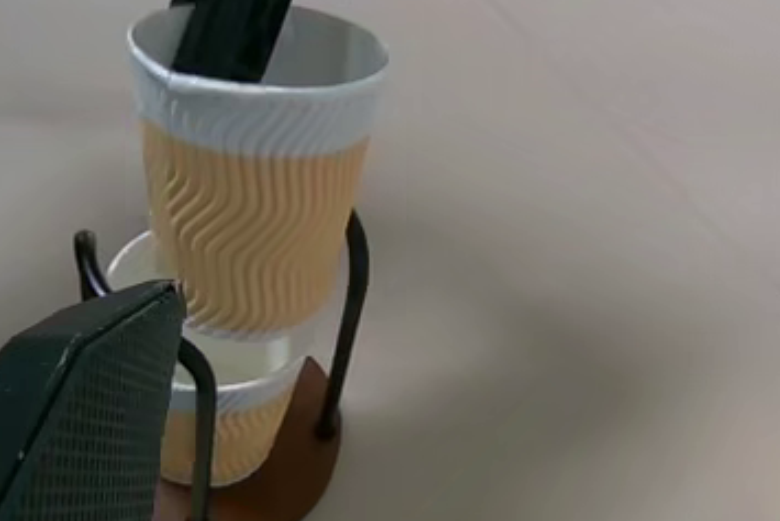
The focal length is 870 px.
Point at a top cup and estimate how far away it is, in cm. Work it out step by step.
Position in the image: (253, 165)
Edge pixels: (145, 170), (358, 174)
Size in the image = sqrt((358 - 145)**2 + (174 - 170)**2) = 213 px
Physical size ~ 5.9 cm
Distance from the camera = focal length * physical size / size in the image = 870 * 5.9 / 213 = 24.1 cm
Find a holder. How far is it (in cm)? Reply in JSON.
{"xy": [258, 511], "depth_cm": 32.4}
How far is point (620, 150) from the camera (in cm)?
52.2
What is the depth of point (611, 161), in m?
0.514
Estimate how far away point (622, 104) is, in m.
0.552
